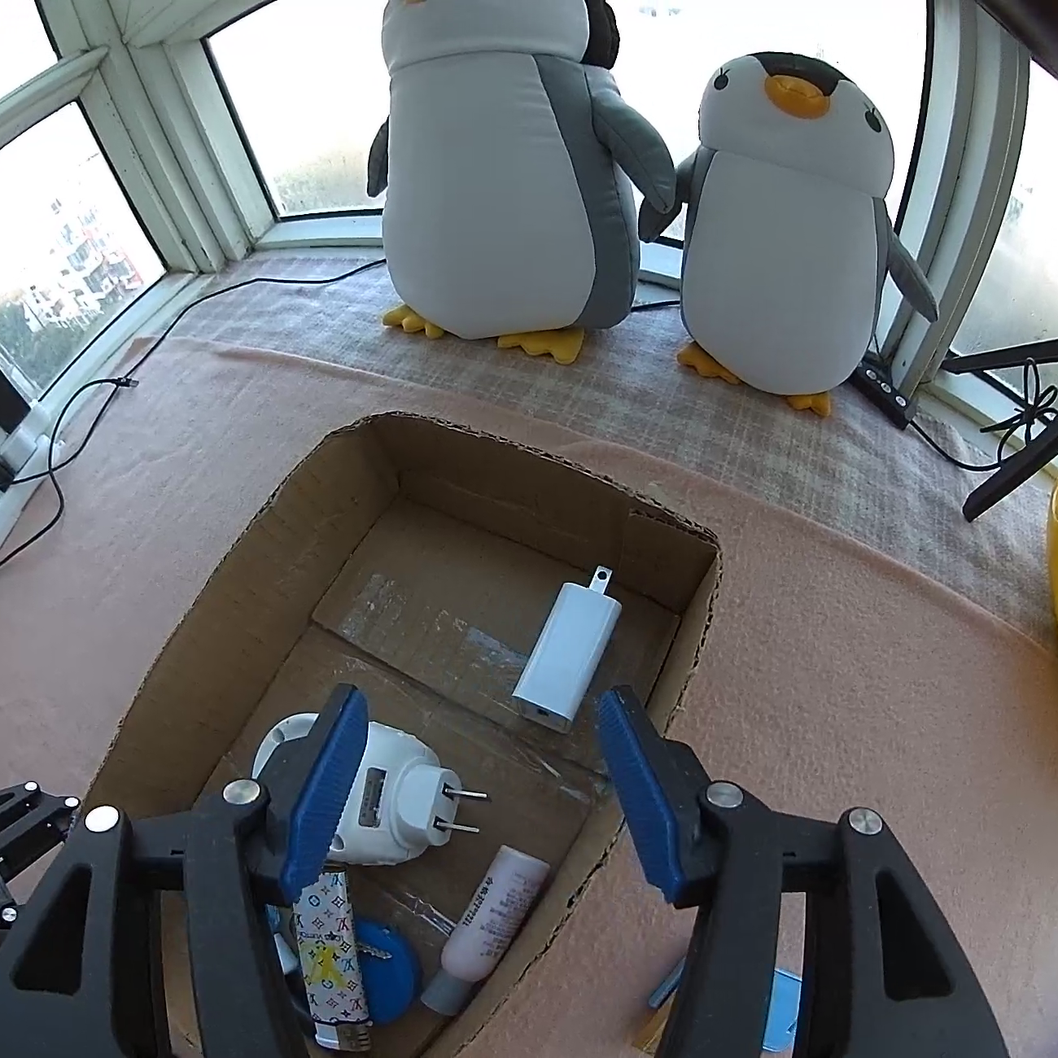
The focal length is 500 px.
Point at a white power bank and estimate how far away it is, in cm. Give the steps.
Location: (570, 652)
Opposite edges: (540, 630), (600, 659)
Size in the image = √((600 − 540)² + (659 − 630)²) = 67 px
True size ≈ 2.3 cm
Depth = focal length × true size / size in the image = 500 × 2.3 / 67 = 17.2 cm
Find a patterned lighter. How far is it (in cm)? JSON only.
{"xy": [334, 953], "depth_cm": 13.4}
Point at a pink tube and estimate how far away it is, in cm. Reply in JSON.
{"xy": [492, 920], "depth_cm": 14.4}
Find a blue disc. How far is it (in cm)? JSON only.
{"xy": [391, 973], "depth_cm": 14.0}
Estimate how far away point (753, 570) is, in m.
0.217
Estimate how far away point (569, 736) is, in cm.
19.2
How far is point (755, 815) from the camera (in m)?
0.066
